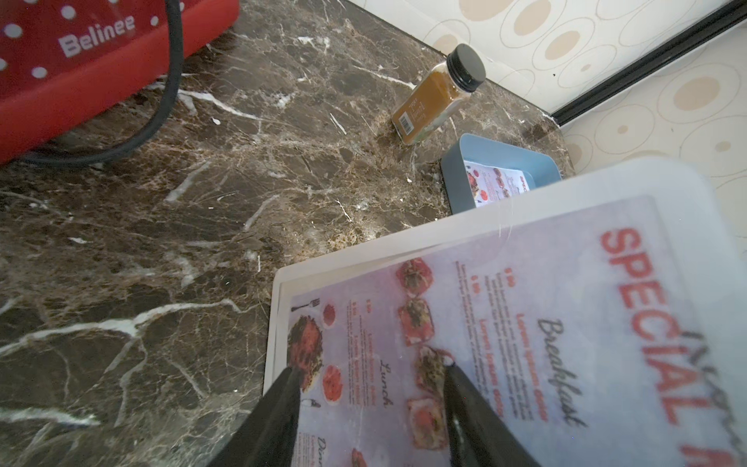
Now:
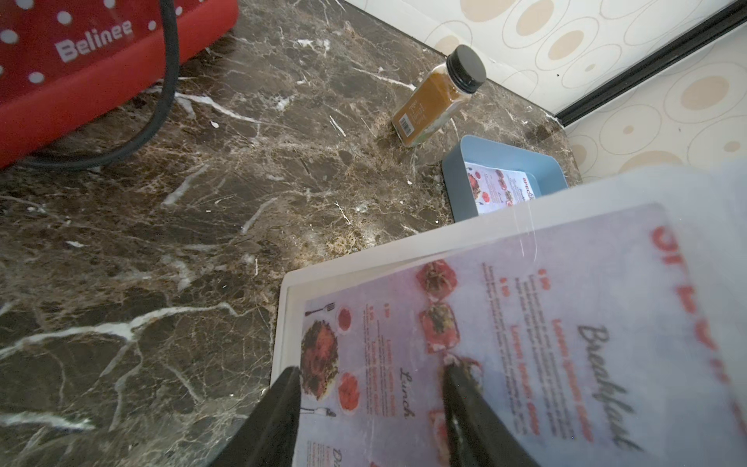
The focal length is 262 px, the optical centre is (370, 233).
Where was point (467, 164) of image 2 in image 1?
[466, 162]
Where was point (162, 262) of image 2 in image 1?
[165, 259]
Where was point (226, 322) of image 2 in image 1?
[229, 318]
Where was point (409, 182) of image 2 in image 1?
[408, 180]
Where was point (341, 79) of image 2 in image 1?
[341, 77]
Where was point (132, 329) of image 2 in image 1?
[136, 326]
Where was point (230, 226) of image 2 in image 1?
[233, 223]
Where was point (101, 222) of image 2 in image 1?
[104, 219]
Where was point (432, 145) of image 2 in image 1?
[431, 143]
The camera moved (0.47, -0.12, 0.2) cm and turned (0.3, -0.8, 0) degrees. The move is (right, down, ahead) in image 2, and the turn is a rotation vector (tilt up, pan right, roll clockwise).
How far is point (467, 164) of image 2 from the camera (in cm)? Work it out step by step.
Same point in image 1: (466, 162)
Lens distortion: small
Corrected for the turn = (466, 162) rotated by (-0.3, 0.8, 0) degrees = (470, 163)
Parallax in x = 470 − 467 = 3 px, too small to triangulate
Depth ≈ 38.7 cm
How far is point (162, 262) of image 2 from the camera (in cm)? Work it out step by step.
Same point in image 1: (165, 259)
Lens distortion: small
Corrected for the turn = (165, 259) rotated by (-0.3, 0.8, 0) degrees = (171, 260)
Parallax in x = 171 − 162 = 9 px, too small to triangulate
Depth ≈ 17.7 cm
